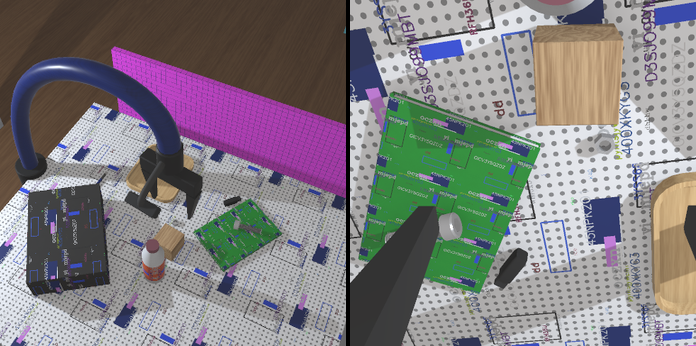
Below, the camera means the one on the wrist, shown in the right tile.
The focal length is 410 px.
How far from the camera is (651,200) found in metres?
0.38

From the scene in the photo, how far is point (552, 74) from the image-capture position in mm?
270

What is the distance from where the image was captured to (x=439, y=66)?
0.33 metres

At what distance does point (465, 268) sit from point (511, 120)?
175mm

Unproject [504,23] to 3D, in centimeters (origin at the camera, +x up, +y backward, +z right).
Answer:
(11.5, -31.2, -1.4)

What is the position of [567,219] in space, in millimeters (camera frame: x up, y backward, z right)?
(-46, -402, 44)

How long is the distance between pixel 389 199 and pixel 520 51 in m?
0.19

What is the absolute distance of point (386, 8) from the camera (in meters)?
0.32

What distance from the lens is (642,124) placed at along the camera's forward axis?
1.128ft

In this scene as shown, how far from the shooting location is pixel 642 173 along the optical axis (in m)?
0.37

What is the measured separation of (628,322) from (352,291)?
423mm

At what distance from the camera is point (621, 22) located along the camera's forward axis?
0.995 feet

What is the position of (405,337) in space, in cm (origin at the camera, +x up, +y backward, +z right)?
(-20.4, -51.5, -14.5)

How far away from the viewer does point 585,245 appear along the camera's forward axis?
41.7 centimetres

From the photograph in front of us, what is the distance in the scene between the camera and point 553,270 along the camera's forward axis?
0.44 meters
